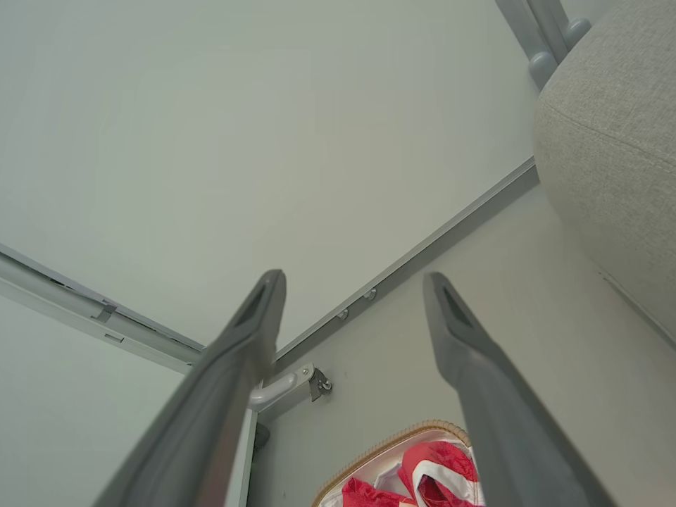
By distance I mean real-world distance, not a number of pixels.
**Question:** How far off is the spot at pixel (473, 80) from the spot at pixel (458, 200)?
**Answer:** 22.5 centimeters

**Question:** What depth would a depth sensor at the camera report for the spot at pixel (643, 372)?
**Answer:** 41.2 centimeters

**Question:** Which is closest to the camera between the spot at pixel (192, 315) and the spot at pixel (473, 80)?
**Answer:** The spot at pixel (473, 80)

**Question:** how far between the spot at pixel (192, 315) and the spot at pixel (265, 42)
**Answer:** 62.6 centimeters

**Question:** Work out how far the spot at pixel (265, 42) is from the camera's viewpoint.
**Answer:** 52.3 centimeters

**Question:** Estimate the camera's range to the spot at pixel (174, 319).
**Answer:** 85.0 centimeters

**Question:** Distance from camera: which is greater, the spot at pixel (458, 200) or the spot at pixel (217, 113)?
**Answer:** The spot at pixel (458, 200)

